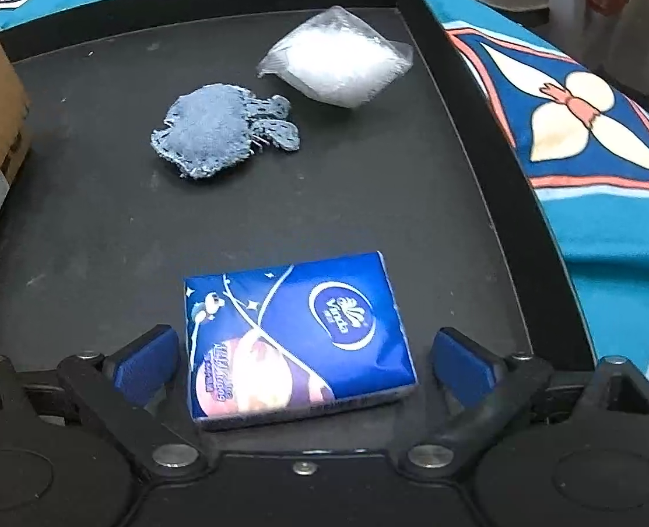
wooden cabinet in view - false
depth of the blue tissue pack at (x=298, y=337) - 119mm
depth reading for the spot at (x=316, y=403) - 113mm
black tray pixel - (x=105, y=214)
